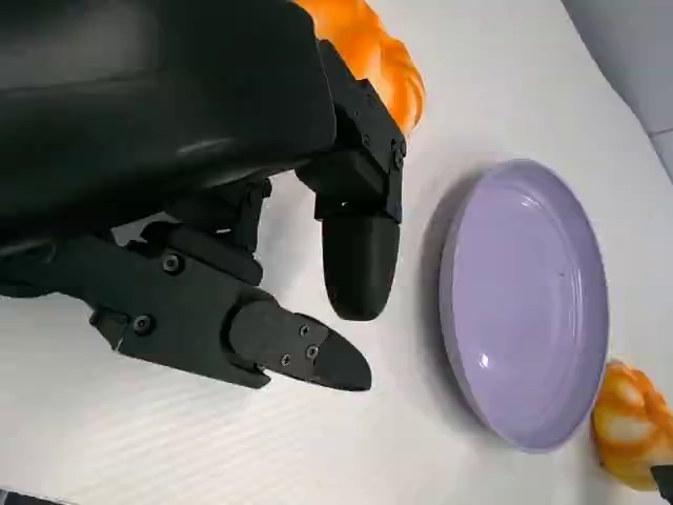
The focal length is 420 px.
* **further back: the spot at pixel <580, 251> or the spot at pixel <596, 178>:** The spot at pixel <596, 178>.
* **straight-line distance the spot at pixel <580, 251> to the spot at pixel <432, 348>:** 18 cm.
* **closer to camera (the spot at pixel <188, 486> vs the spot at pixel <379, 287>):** The spot at pixel <379, 287>.
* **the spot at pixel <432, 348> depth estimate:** 26 cm.
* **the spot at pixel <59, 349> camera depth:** 15 cm.
